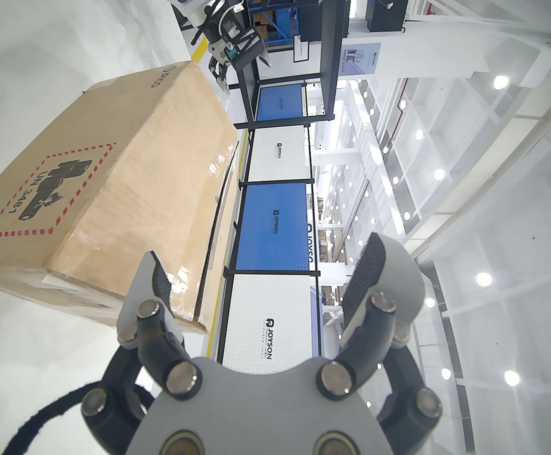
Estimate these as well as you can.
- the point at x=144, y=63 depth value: 40.0 cm
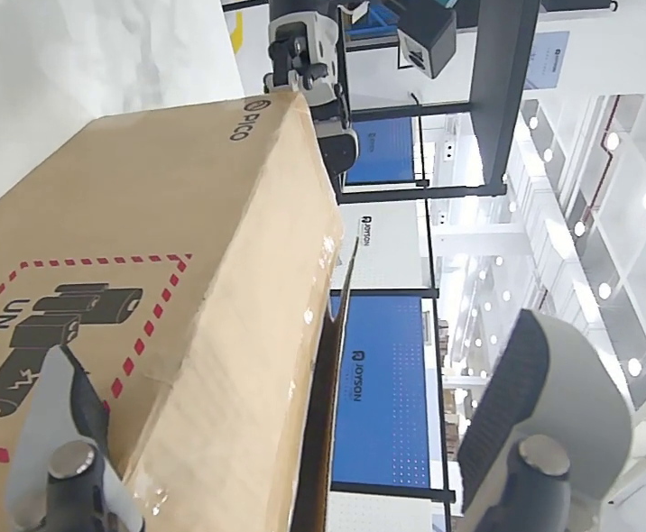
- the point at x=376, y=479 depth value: 234.3 cm
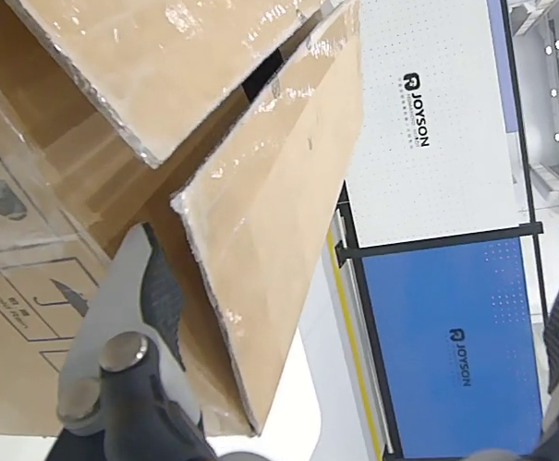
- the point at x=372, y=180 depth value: 256.1 cm
